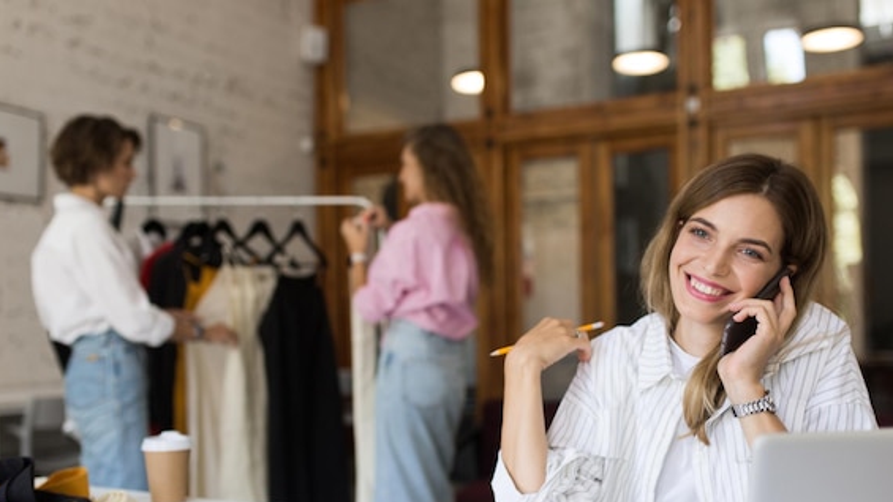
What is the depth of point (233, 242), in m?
3.82
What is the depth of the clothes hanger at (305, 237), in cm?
402.0
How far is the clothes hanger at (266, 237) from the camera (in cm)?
390.4
